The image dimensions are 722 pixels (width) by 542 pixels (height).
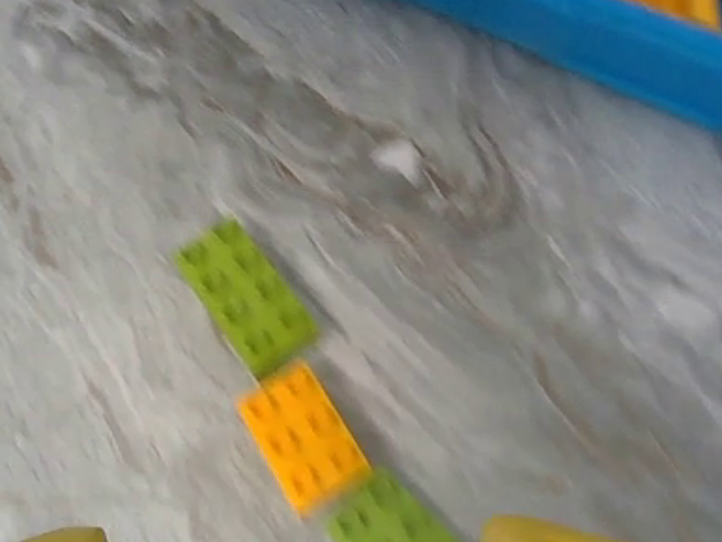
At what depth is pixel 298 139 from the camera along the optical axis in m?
0.340

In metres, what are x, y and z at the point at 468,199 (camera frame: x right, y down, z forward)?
(0.046, -0.031, 0.326)

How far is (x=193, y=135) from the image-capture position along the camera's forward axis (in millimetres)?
344

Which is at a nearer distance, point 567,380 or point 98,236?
point 567,380

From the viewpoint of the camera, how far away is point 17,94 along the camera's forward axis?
0.357m

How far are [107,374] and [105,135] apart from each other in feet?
0.397

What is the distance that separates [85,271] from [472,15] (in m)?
0.205

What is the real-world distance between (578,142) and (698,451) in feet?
0.451

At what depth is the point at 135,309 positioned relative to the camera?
1.015ft

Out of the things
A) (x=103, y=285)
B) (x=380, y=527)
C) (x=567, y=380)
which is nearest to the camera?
(x=380, y=527)

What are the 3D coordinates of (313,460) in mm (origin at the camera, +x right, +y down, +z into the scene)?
(-18, 69, 264)

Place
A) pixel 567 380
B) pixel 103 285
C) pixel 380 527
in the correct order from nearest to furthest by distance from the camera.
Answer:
pixel 380 527 → pixel 567 380 → pixel 103 285

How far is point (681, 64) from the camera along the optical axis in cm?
29.0

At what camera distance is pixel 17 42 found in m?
0.371

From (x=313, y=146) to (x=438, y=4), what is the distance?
84 millimetres

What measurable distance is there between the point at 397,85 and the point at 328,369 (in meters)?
0.142

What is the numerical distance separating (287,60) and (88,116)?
4.01 inches

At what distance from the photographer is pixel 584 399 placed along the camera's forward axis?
290mm

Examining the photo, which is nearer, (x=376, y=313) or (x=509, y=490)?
(x=509, y=490)

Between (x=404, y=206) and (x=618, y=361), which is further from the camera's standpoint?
(x=404, y=206)

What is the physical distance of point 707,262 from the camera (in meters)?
0.311

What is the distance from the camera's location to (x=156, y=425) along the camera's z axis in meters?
0.289

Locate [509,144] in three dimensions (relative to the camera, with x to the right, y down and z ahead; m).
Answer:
(0.066, -0.056, 0.336)
